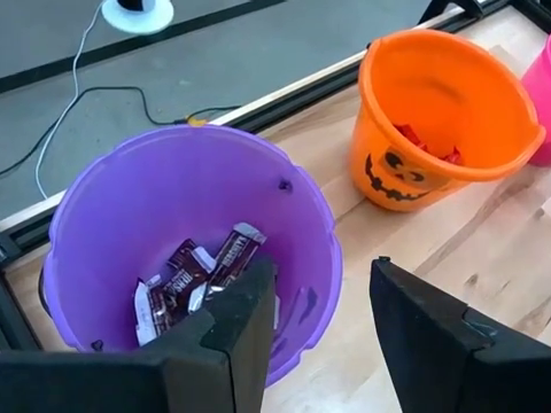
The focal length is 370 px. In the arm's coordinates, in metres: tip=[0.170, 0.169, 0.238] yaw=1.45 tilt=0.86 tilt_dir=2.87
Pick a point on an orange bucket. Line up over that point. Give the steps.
Orange bucket: at (439, 87)
Going straight down, the gripper lands at: (254, 366)
Offset right in the image ≈ 0.179 m
Offset up in the image ≈ 0.273 m
Image right, in the arm's axes = (cos(yaw), sin(yaw)) = (cos(1.45), sin(1.45)) = (0.121, 0.993)
Image up, in the arm's axes = (-sin(yaw), cos(yaw)) = (-0.993, 0.121)
Move = offset right × image right + offset up × image up = 0.179 × (0.121, 0.993) + 0.273 × (-0.993, 0.121) = (-0.249, 0.211) m
New position = tip + move = (0.170, 0.169) + (-0.249, 0.211) = (-0.079, 0.380) m
Length of the move = √((-0.249)² + 0.211²) = 0.326 m
Lined up before moving (within 0.02 m)? 0.326 ≥ 0.02, so no
